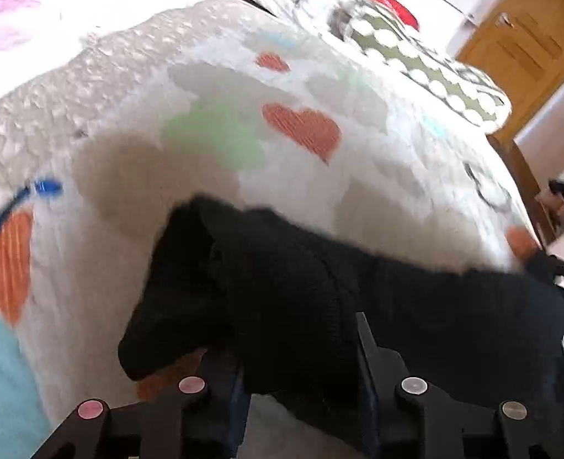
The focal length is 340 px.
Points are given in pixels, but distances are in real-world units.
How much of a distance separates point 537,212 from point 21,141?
258.4 centimetres

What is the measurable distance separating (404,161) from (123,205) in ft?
1.07

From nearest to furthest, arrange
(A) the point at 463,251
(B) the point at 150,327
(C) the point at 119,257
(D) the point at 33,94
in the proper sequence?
1. (B) the point at 150,327
2. (C) the point at 119,257
3. (D) the point at 33,94
4. (A) the point at 463,251

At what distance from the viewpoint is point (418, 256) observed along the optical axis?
300 mm

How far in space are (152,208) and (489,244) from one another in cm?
37.1

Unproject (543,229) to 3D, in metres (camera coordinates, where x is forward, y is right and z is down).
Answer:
(1.765, 1.723, -0.017)

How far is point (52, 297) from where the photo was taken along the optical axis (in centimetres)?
15.7

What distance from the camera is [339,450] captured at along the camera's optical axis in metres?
0.17

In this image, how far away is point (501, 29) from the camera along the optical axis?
6.469 ft

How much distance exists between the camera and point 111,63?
0.993 ft

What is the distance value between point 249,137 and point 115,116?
0.12 meters

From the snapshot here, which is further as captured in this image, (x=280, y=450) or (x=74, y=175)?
(x=74, y=175)

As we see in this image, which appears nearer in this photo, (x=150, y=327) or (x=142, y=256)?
(x=150, y=327)

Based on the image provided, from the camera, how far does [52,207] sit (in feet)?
0.62

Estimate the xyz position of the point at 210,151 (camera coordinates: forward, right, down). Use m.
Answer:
(0.278, -0.060, -0.066)

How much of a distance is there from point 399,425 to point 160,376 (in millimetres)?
130

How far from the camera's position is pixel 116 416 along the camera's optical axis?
6.7 cm

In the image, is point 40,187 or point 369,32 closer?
point 40,187

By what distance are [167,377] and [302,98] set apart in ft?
1.13

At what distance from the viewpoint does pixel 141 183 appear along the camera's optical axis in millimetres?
231

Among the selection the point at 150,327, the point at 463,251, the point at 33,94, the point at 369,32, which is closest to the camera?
the point at 150,327

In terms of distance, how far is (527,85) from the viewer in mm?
2219

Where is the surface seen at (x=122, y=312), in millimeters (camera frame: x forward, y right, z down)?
(172, -90, 46)
